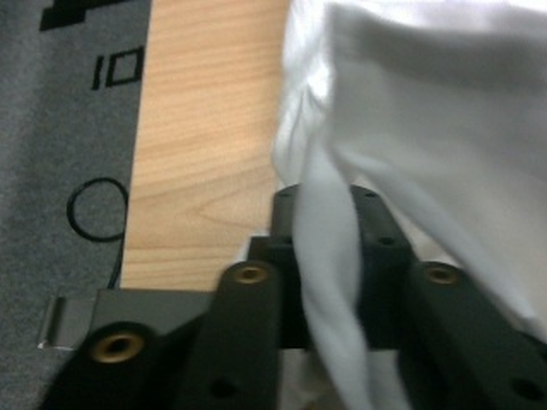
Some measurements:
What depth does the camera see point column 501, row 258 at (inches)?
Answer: 3.7 in
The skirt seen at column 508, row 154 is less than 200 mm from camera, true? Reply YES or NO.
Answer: YES
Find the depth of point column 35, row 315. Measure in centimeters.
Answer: 82.5 cm
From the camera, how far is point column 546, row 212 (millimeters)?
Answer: 95 mm
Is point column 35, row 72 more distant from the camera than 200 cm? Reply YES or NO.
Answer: NO
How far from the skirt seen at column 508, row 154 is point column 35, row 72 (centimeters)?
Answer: 132.8 cm
